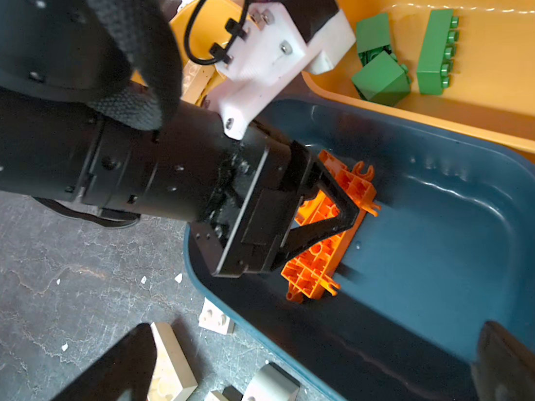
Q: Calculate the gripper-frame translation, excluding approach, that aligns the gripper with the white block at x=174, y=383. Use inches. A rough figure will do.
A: 4 inches left, then 7 inches down
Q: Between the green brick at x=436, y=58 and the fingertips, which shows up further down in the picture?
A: the fingertips
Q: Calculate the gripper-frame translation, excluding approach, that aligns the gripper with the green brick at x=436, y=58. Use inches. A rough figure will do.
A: 4 inches right, then 1 inch up
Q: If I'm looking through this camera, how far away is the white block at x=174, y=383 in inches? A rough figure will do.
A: 11 inches
